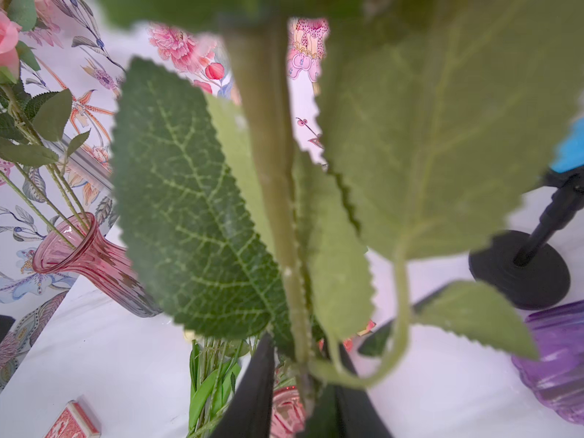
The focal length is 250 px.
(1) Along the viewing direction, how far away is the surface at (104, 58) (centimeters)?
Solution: It's 44.4 cm away.
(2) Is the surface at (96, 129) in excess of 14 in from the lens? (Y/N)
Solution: Y.
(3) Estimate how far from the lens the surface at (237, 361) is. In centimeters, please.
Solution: Looks like 41.6 cm.
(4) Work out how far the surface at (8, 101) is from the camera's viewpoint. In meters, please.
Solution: Approximately 0.263 m.
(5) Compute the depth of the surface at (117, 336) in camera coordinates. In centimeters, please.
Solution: That's 52.2 cm.
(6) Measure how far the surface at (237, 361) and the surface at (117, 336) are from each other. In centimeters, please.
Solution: They're about 29.0 cm apart.
